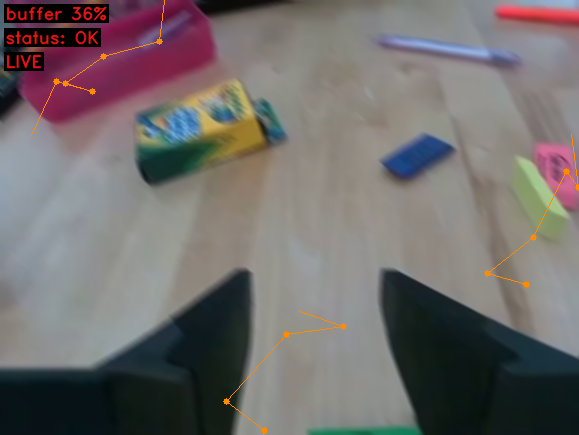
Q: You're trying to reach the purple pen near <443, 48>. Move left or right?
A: right
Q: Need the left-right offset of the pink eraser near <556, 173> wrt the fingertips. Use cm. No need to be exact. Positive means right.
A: 15
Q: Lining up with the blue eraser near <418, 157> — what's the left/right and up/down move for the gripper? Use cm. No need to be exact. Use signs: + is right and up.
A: 8, 1
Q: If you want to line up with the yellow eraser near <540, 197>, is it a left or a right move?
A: right
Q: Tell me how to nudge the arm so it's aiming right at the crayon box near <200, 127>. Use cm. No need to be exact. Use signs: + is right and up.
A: -7, 2
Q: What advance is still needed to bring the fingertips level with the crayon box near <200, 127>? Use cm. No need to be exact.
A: 21
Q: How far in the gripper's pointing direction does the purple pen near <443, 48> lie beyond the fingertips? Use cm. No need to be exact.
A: 28
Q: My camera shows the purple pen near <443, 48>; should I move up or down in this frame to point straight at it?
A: up
